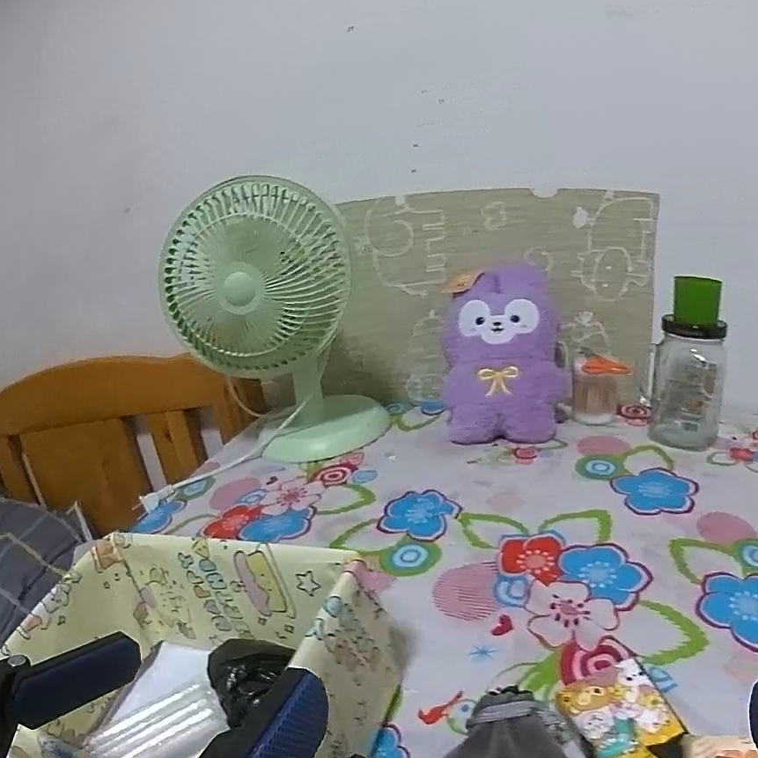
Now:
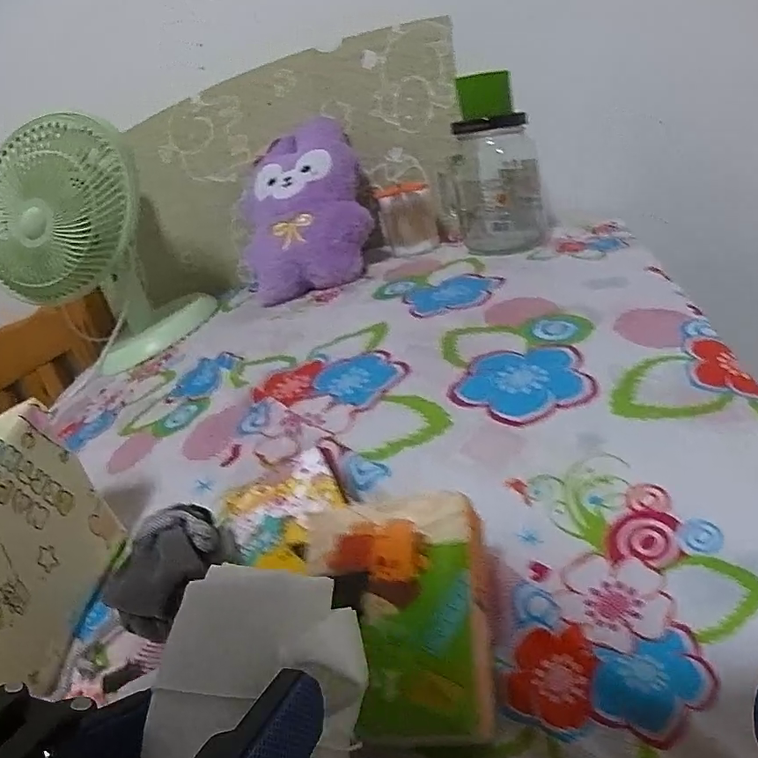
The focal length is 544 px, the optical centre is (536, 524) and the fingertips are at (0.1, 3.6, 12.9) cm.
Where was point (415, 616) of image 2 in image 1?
out of view
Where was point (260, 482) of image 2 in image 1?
[584, 679]
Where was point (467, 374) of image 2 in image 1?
[704, 593]
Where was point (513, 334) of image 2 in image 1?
[728, 556]
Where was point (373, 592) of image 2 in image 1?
out of view
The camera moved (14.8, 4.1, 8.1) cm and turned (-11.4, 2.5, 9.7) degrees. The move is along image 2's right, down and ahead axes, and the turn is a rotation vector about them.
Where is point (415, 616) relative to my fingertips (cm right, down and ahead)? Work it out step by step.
In image 1: out of view, so can't triangulate
Depth ≈ 14.5 cm
Right of the camera = (x - centre x) * depth / focal length = (415 - 536) * 14.5 / 544 = -3.2 cm
Down from the camera = (y - centre y) * depth / focal length = (616 - 524) * 14.5 / 544 = 2.5 cm
Offset = (right, down, depth) - fingertips = (-3.2, 2.5, 14.5) - (0.1, 3.6, 12.9) = (-3.3, -1.1, 1.6) cm
Between the fingers? no
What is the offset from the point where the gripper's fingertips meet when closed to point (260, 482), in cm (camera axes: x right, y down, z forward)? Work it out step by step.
In image 1: (584, 679)
Lens distortion: too large to triangulate
Depth ≈ 21.7 cm
Right of the camera ≈ -12.2 cm
Down from the camera ≈ -1.8 cm
Offset = (right, down, depth) - fingertips = (-12.2, -1.8, 21.7) - (0.1, 3.6, 12.9) = (-12.3, -5.4, 8.8) cm
Between the fingers? no
